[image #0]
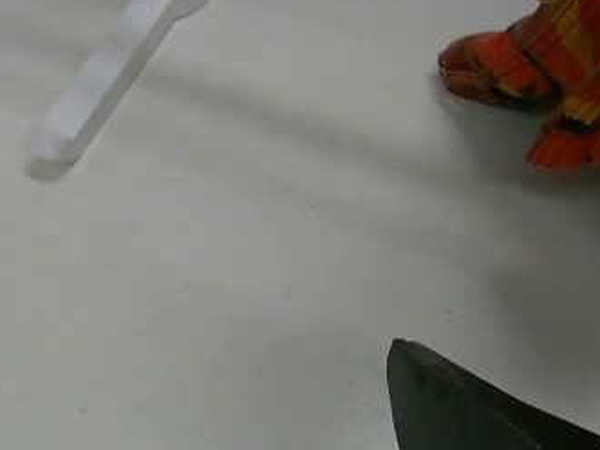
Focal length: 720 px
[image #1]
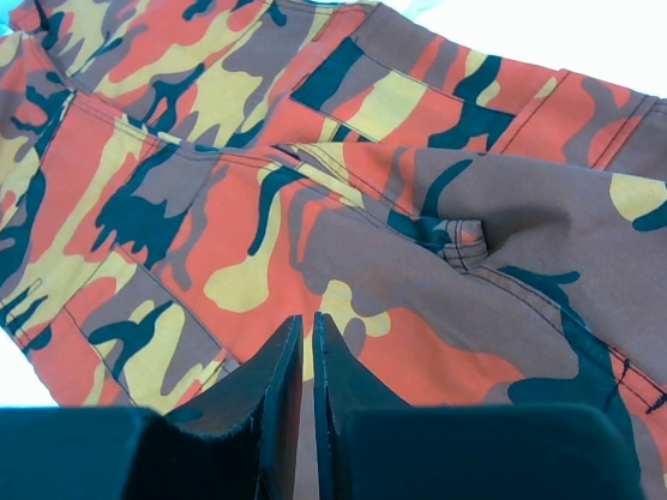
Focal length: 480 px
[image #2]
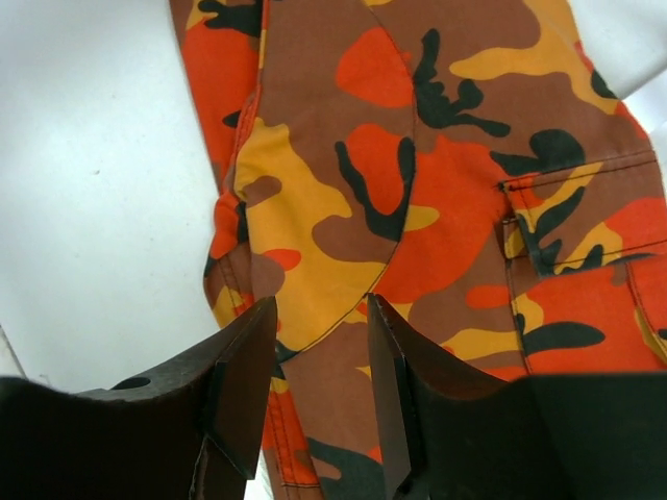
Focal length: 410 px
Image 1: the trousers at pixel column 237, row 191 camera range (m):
0.342
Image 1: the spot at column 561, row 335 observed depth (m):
0.213
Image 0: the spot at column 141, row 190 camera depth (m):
0.454
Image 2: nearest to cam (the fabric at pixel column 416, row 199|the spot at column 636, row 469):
spot at column 636, row 469
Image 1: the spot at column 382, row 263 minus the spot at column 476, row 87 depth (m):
-0.069
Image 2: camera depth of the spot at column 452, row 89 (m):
0.259
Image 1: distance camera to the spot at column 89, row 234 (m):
0.403
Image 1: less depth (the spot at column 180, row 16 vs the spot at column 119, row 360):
spot at column 119, row 360
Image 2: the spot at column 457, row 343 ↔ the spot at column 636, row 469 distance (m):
0.236
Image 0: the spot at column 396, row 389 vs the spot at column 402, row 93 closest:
spot at column 396, row 389
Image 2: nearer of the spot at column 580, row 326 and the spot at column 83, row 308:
spot at column 580, row 326
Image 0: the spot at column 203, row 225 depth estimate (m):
0.434
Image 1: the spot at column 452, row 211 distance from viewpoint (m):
0.272
